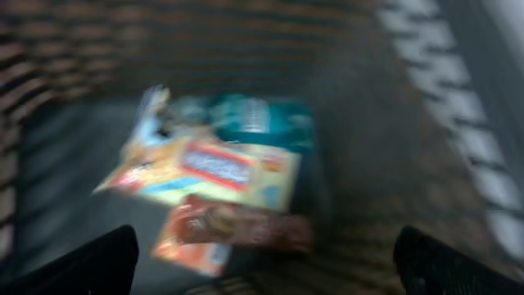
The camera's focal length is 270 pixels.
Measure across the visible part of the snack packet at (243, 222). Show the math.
Real size: about 16.8 cm
Edge pixels: (171, 218), (309, 227)
Size in the image = sqrt((309 - 171)^2 + (227 - 218)^2) = 138 px
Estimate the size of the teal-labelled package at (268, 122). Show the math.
Real size: about 14.4 cm
Edge pixels: (211, 114), (312, 129)
Size in the image = sqrt((312 - 211)^2 + (129 - 114)^2) = 102 px
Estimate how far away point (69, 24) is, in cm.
21.9
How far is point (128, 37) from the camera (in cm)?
24.6
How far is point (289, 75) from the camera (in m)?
0.367
